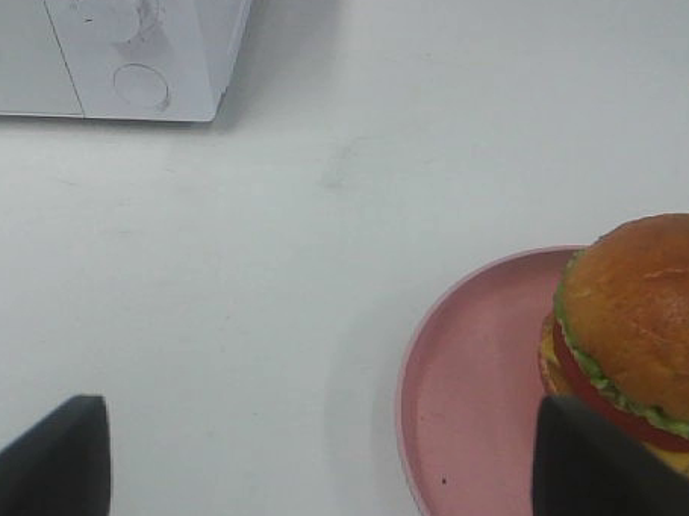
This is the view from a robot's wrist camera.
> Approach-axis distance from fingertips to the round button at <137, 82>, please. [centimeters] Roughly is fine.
41 cm forward.
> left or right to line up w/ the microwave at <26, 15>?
Should be left.
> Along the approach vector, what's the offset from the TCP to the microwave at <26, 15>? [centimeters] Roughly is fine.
40 cm forward.
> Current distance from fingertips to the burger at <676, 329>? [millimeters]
234 mm, roughly.
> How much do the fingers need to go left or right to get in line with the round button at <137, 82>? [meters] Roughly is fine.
0.12 m to the left, approximately.
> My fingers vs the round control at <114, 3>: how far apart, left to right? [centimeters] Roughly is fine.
Maybe 11 cm to the left.
